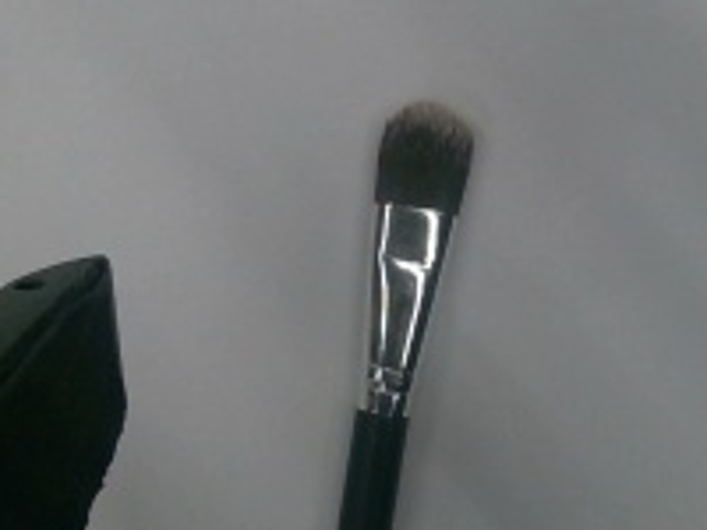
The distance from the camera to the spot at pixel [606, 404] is 18 cm.
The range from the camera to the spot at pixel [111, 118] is 18 cm.
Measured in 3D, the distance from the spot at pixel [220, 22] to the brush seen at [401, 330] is 8 cm.
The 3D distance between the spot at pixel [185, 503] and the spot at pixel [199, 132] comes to 9 cm.
